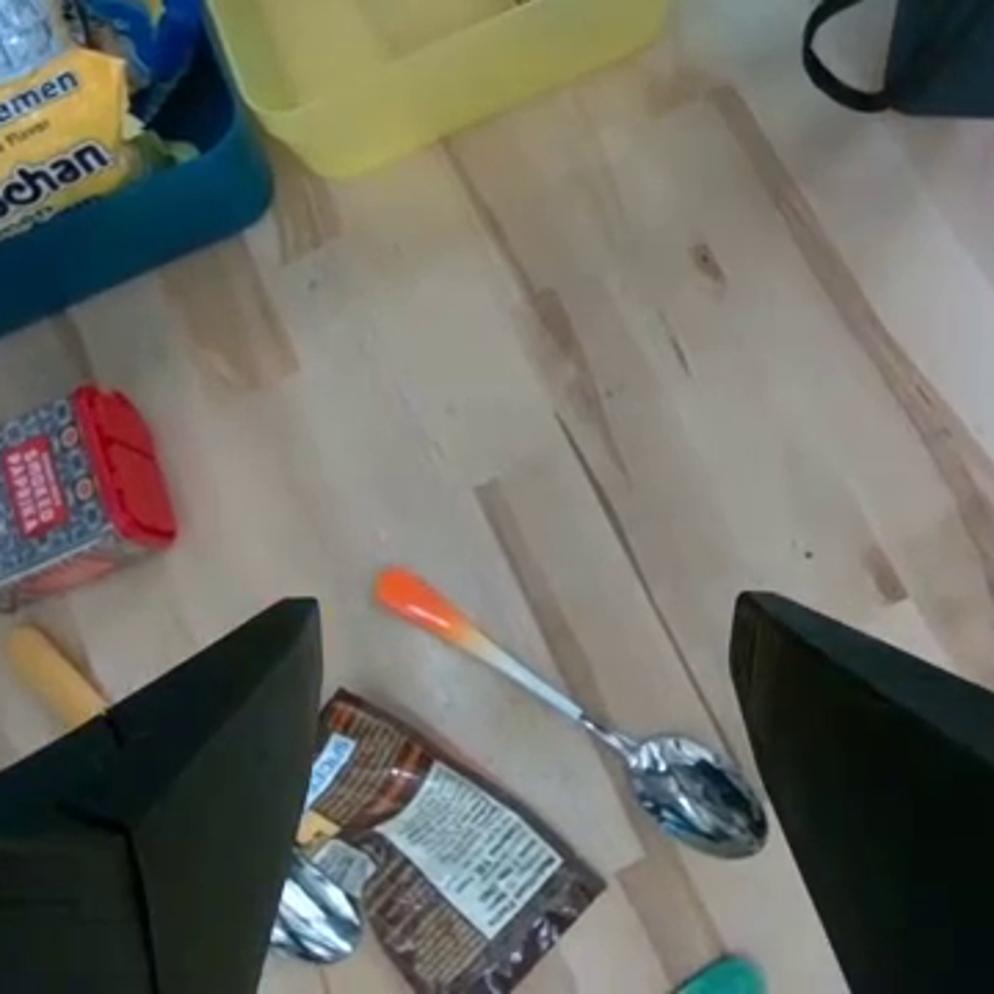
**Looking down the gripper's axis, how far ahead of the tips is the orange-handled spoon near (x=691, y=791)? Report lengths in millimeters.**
164 millimeters

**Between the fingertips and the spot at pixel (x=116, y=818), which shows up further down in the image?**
the spot at pixel (x=116, y=818)

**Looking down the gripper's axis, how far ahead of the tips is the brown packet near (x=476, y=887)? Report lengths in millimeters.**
165 millimeters

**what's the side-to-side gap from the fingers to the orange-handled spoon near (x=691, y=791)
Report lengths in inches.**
right: 2.8 inches

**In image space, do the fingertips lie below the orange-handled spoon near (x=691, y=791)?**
no

